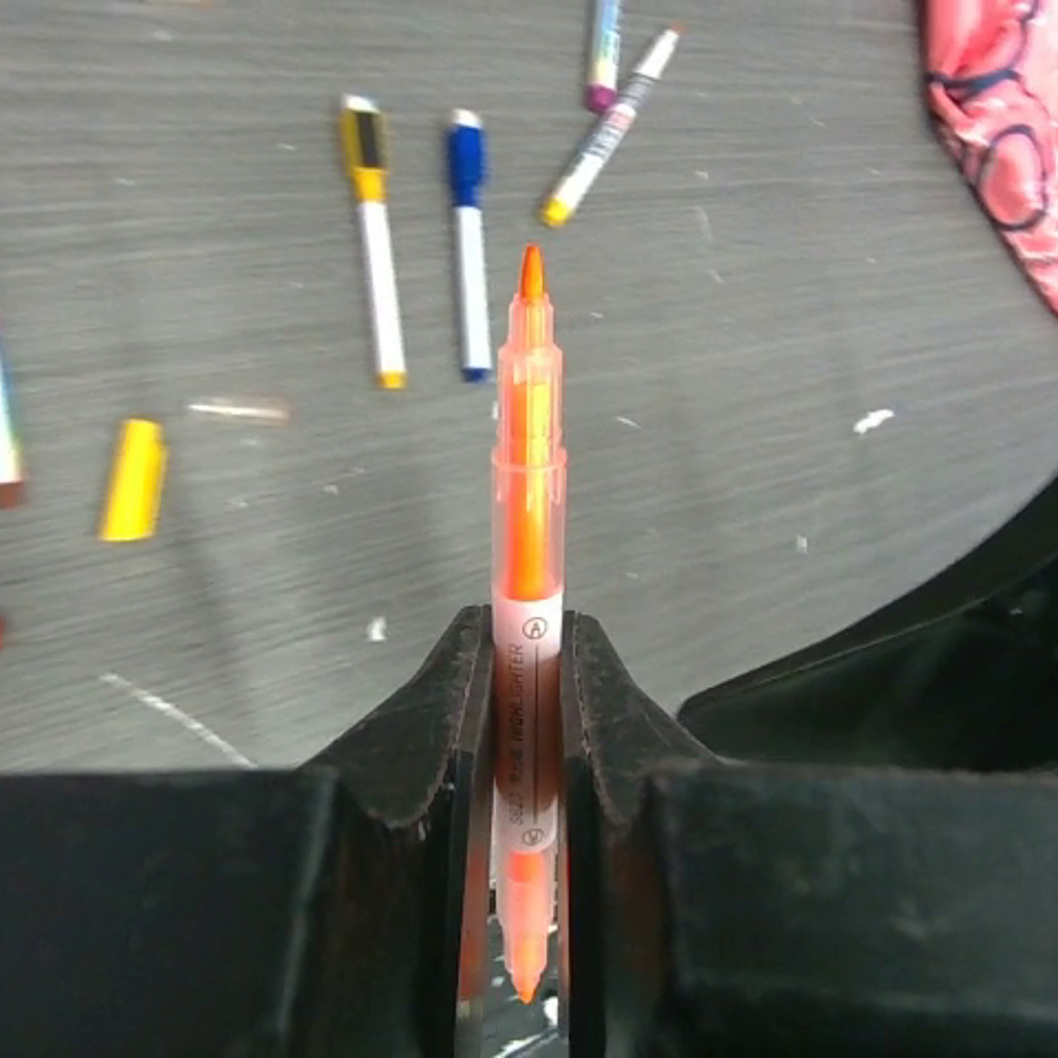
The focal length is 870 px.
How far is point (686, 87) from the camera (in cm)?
42.7
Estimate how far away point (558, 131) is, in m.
0.39
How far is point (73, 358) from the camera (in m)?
0.29
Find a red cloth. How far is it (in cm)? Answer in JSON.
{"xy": [1056, 98], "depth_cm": 51.8}
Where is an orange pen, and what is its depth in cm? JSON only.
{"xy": [527, 457], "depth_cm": 10.9}
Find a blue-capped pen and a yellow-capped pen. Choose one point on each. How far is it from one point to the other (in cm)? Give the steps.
Blue-capped pen: at (466, 137), depth ≈ 35.0 cm
Yellow-capped pen: at (362, 122), depth ≈ 33.1 cm
Difference in the image plane ≈ 3.9 cm
Depth difference = 35.0 - 33.1 = 1.9 cm
Straight-line distance = √(difference in the image plane² + depth difference²) = √(3.9² + 1.9²) = 4.3 cm
